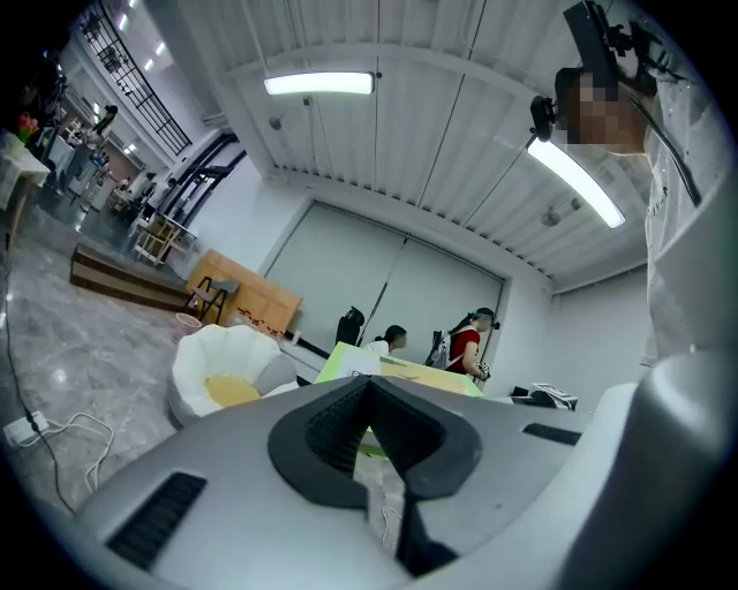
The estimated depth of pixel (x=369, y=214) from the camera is 2.47 m.
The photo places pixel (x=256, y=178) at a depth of 2.60 m.
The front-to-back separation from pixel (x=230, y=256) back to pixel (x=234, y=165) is 0.91 m.
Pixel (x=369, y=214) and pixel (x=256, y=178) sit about 2.36 m from each other.
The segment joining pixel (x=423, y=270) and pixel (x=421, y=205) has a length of 0.91 m.
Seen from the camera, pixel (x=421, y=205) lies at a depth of 2.23 m.
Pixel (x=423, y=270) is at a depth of 2.36 m.
